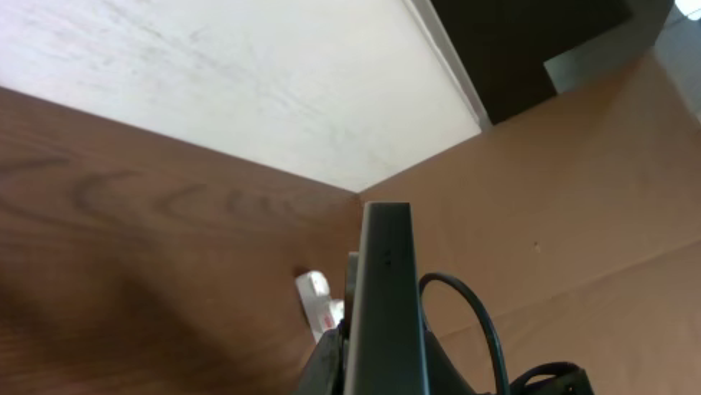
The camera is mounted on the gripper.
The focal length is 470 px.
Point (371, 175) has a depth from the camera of 1138 mm.
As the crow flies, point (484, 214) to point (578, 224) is 205 mm.
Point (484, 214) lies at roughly 1067 mm from the camera.
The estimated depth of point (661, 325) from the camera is 876 mm.
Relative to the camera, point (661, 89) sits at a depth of 931 mm.
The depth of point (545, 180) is 1015 mm.
